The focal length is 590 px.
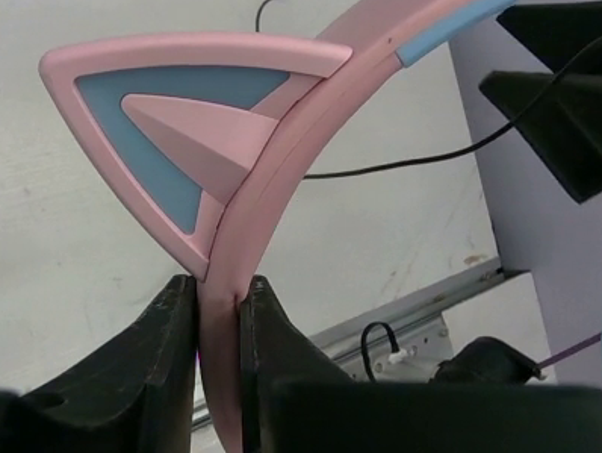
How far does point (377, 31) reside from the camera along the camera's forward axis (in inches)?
4.04

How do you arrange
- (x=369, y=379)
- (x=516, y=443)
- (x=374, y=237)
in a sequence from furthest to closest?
(x=374, y=237)
(x=369, y=379)
(x=516, y=443)

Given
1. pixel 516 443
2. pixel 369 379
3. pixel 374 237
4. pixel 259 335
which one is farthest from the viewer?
pixel 374 237

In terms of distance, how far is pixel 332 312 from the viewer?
2.184ft

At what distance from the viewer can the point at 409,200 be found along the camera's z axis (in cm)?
75.8

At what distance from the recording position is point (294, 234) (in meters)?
0.643

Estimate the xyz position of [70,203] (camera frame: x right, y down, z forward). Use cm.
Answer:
(-20.2, -2.0, 49.9)

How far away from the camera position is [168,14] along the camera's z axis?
0.576 meters

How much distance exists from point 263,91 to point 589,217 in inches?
31.32

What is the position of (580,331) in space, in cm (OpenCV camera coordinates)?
(38.1, 14.3, 84.8)

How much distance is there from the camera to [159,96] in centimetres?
10.2

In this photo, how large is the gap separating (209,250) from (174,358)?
0.100 ft

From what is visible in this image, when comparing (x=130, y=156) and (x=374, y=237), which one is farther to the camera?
(x=374, y=237)

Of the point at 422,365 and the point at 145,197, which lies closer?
the point at 145,197

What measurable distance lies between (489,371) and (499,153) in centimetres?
39.6

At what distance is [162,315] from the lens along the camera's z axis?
109 millimetres

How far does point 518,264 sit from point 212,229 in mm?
843

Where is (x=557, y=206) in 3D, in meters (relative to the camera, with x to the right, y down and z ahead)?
(0.343, -0.027, 0.829)

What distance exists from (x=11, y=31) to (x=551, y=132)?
1.407 feet

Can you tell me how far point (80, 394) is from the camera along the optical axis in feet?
0.237

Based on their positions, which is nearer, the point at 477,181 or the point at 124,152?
the point at 124,152

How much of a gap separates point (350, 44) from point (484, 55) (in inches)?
31.66

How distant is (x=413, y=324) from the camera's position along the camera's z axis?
73.2 centimetres
